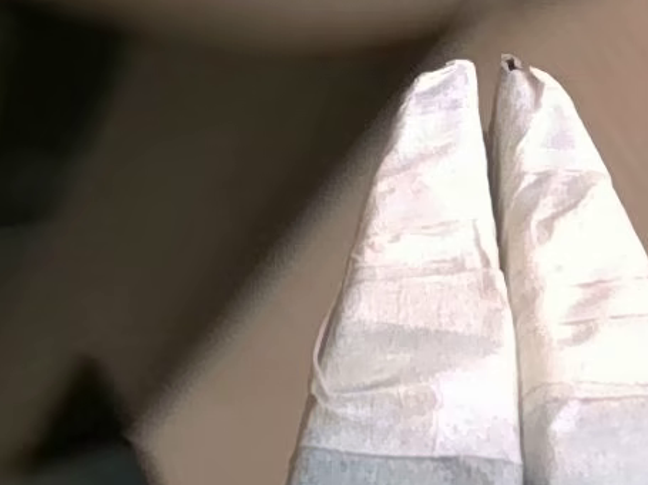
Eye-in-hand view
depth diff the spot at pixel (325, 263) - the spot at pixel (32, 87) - 21.8 cm
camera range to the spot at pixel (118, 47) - 26.0 cm
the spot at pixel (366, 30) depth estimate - 32.1 cm
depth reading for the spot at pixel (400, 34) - 33.5 cm
